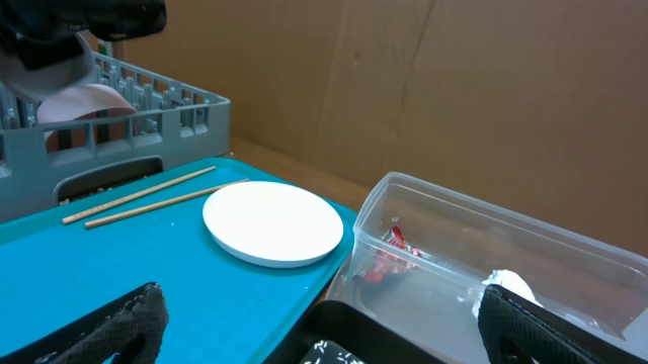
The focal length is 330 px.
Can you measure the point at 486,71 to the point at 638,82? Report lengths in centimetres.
18.5

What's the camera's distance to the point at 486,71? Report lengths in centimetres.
50.8

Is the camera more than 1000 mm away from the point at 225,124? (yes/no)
no

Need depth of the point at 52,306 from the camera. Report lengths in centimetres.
27.7

